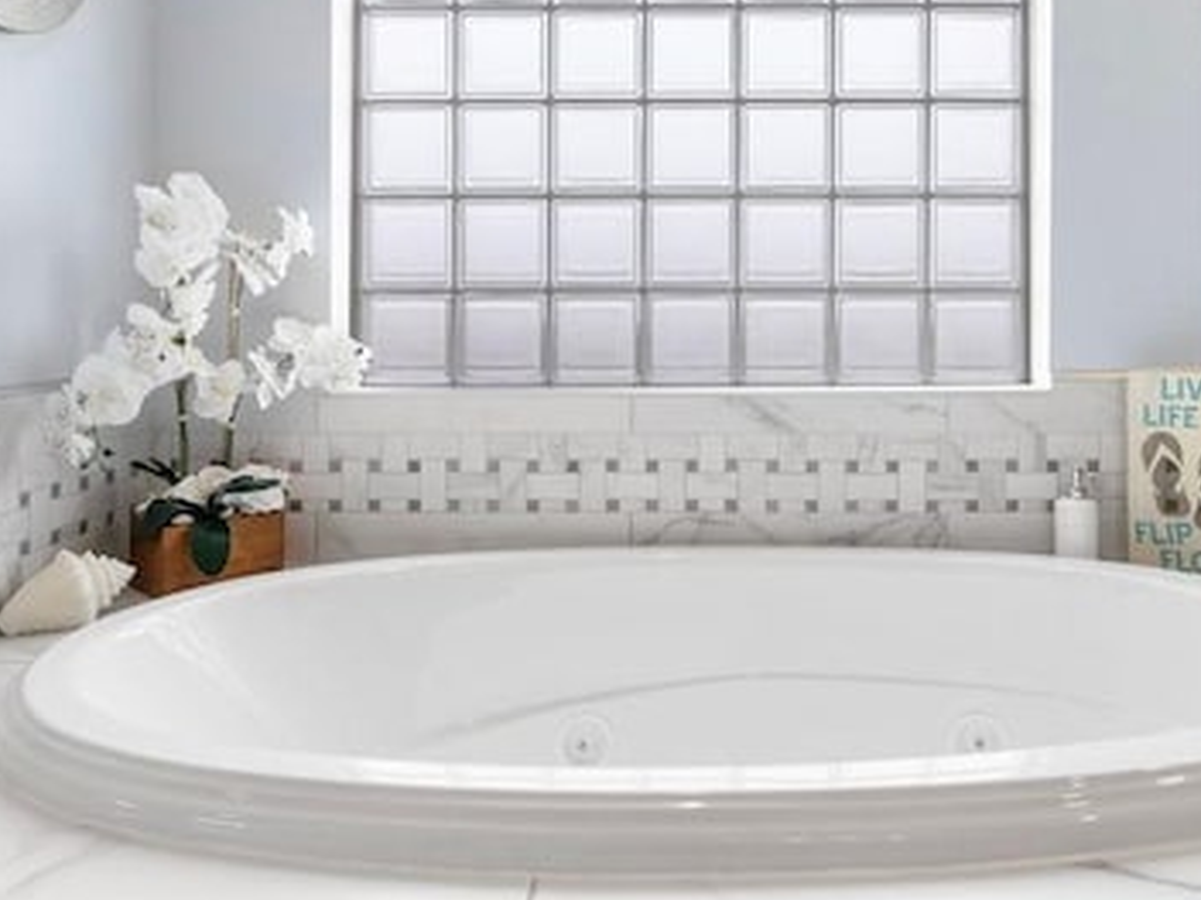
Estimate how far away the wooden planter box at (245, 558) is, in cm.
182.7
